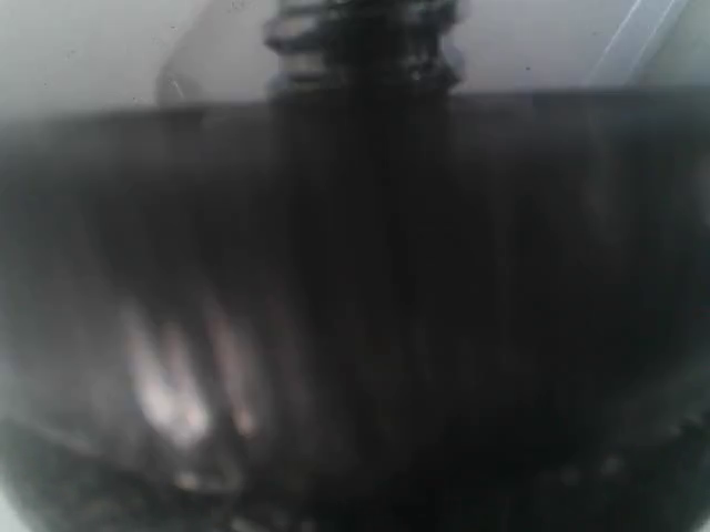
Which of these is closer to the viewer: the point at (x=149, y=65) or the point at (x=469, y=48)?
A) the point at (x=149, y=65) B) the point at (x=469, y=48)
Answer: B
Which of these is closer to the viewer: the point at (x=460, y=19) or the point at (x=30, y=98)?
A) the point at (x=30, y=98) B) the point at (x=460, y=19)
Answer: B
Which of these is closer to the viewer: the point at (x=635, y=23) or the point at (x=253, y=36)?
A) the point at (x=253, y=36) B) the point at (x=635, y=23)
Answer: B
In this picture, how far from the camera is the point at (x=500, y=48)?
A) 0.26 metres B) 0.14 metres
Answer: A
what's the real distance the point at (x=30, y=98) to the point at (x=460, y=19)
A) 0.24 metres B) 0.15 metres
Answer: A
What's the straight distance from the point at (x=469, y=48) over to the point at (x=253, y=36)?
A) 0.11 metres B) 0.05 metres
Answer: A
